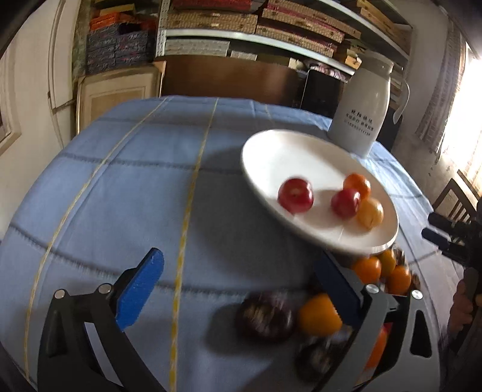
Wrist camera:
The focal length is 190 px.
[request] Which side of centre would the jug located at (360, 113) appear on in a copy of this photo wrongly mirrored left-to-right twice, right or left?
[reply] right
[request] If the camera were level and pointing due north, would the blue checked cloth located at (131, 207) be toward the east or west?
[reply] west
